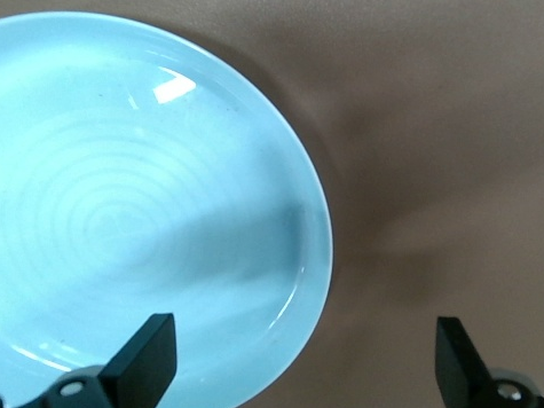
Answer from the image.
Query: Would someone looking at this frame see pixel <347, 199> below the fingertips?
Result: nope
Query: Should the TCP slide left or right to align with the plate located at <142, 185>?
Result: left
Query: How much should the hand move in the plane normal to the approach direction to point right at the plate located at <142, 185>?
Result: 74 millimetres to the left / 48 millimetres up
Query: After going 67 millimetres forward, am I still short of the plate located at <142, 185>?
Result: nope
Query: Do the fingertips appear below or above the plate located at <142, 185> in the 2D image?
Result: below
